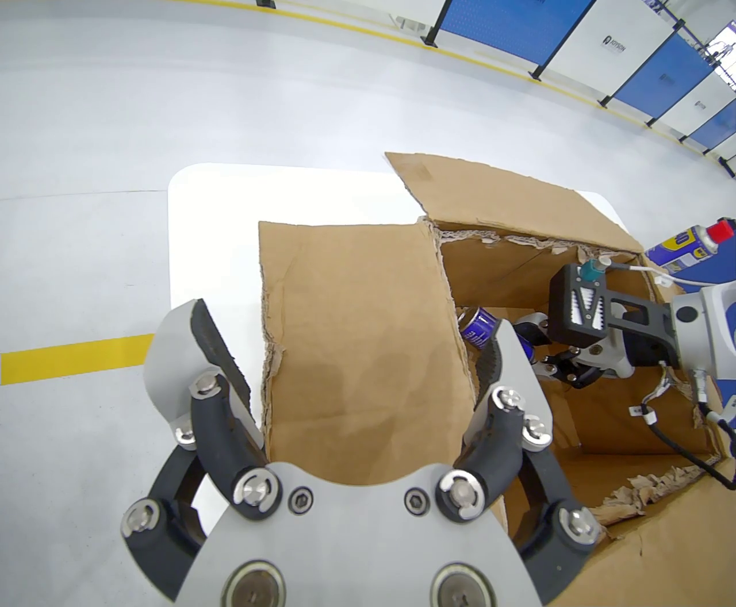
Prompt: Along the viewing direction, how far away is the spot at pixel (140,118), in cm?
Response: 116.7 centimeters.

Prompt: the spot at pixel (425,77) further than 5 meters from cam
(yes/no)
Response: No.

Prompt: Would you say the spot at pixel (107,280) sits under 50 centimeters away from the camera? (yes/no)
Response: No.

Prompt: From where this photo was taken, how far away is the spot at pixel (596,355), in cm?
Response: 26.0 centimeters.

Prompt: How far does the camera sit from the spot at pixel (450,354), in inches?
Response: 6.3 inches.

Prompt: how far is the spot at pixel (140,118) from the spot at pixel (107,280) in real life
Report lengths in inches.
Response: 32.8 inches.

